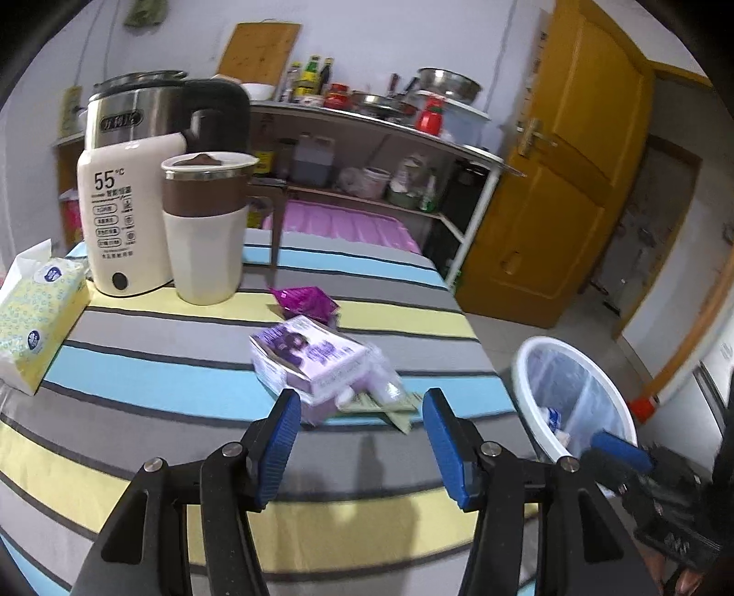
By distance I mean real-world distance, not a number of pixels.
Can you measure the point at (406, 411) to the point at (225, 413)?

My estimate is 5.3 inches.

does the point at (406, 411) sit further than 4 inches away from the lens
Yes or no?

Yes

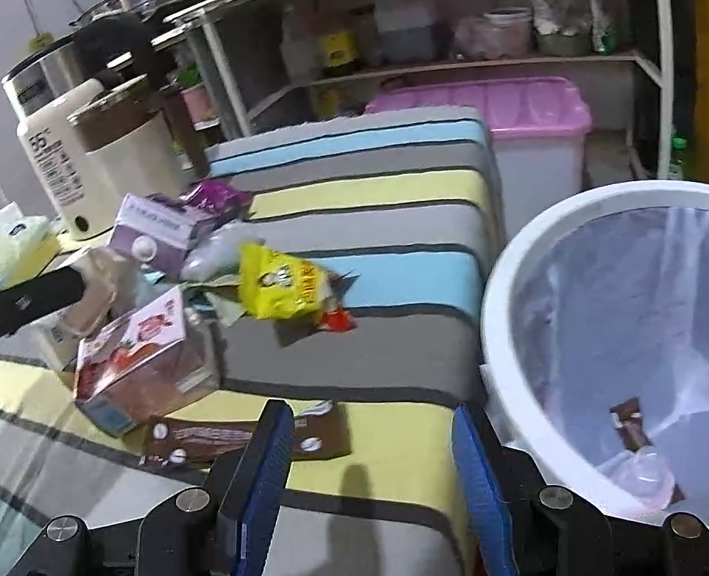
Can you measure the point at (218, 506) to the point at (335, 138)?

My estimate is 16.2 inches.

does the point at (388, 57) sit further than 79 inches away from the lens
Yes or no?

No

